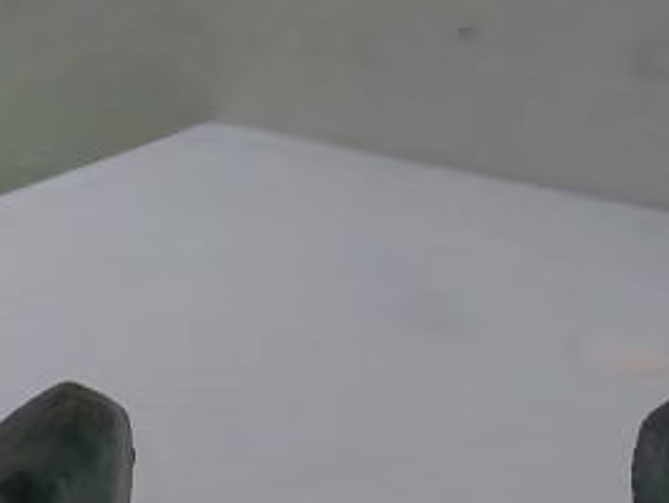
**Question:** Find the depth of pixel (234, 441). Tell me briefly.
**Answer:** Looking through the camera, pixel (234, 441) is about 14.9 inches away.

**Question:** i need the depth for pixel (454, 138)
Tell me briefly.
**Answer:** Pixel (454, 138) has a depth from the camera of 36.6 inches.

**Question:** Taking depth into account, what's the distance between pixel (271, 113) and pixel (354, 461)? Tell me briefly.
**Answer:** Pixel (354, 461) lies at a distance from pixel (271, 113) of about 24.2 inches.

**Question:** Please report the distance between the lens and pixel (354, 461). Tell me briefly.
**Answer:** The camera sees pixel (354, 461) at a depth of 14.9 inches.

**Question:** Which one is more distant from the lens: pixel (21, 481) or pixel (271, 113)? Tell me briefly.
**Answer:** Comparing how far pixel (21, 481) and pixel (271, 113) are from the camera, the farther is pixel (271, 113).

**Question:** Are the camera and pixel (457, 404) separated by more than 12 inches? True or false?
**Answer:** true

**Question:** Please report the distance between the lens and pixel (13, 6). Tell me briefly.
**Answer:** The estimated depth of pixel (13, 6) from the camera is 38.7 inches.

